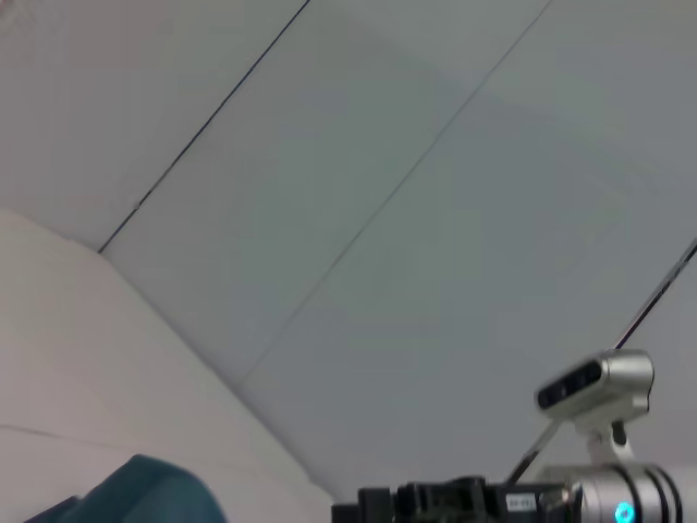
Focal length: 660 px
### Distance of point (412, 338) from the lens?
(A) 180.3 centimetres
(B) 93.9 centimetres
(B) 93.9 centimetres

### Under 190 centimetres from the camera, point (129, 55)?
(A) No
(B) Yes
(B) Yes

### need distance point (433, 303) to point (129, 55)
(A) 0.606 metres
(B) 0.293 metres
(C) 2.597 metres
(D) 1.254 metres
(A) 0.606 metres

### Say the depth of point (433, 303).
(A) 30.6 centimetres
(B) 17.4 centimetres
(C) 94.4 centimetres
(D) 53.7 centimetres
(C) 94.4 centimetres

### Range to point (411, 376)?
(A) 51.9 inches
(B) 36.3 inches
(B) 36.3 inches

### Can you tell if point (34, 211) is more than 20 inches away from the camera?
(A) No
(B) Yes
(B) Yes

